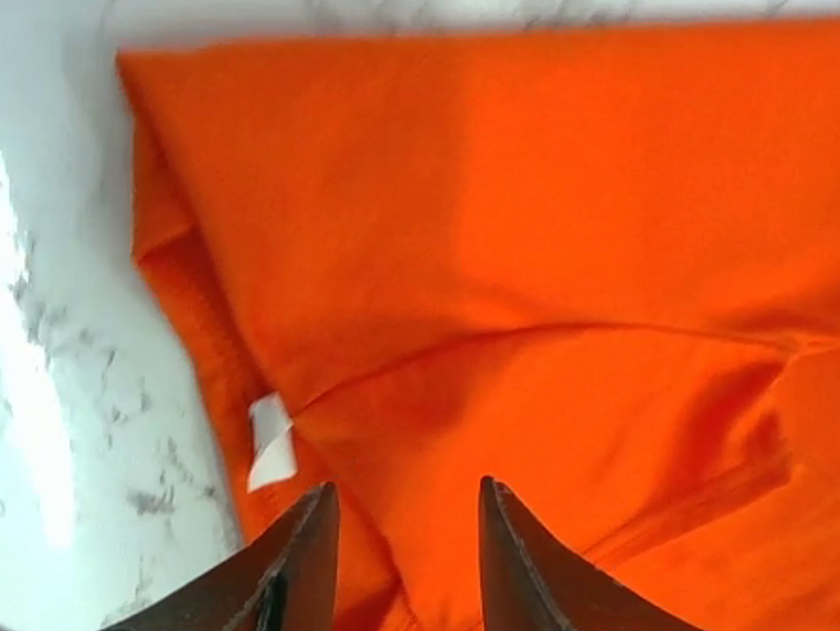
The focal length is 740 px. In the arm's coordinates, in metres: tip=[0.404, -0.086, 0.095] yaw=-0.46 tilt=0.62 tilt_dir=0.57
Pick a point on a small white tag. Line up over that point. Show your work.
Small white tag: pixel (274, 464)
Where the gripper would land: (326, 398)
Error right in the picture ≈ -0.016 m
Error up in the picture ≈ -0.019 m
Picture right, in the arm's axes = (cos(yaw), sin(yaw)) = (cos(-0.46), sin(-0.46)) = (0.896, -0.444)
Picture up, in the arm's axes = (-sin(yaw), cos(yaw)) = (0.444, 0.896)
Move = error right × picture right + error up × picture up = -0.016 × (0.896, -0.444) + (-0.019) × (0.444, 0.896) = (-0.023, -0.010) m
Target = tip + move = (0.404, -0.086) + (-0.023, -0.010) = (0.381, -0.096) m
Distance to move = √((-0.023)² + (-0.010)²) = 0.025 m
Lined up already (within 0.02 m)? 0.025 ≥ 0.02, so no
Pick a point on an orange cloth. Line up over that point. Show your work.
Orange cloth: pixel (667, 279)
Where the gripper would land: (326, 398)
Error right in the picture ≈ 0.115 m
Error up in the picture ≈ 0.023 m
Picture right, in the arm's axes = (cos(yaw), sin(yaw)) = (cos(-0.46), sin(-0.46)) = (0.896, -0.444)
Picture up, in the arm's axes = (-sin(yaw), cos(yaw)) = (0.444, 0.896)
Move = error right × picture right + error up × picture up = 0.115 × (0.896, -0.444) + 0.023 × (0.444, 0.896) = (0.113, -0.030) m
Target = tip + move = (0.404, -0.086) + (0.113, -0.030) = (0.517, -0.116) m
Distance to move = √(0.113² + (-0.030)²) = 0.117 m
Lined up already (within 0.02 m)? 0.117 ≥ 0.02, so no
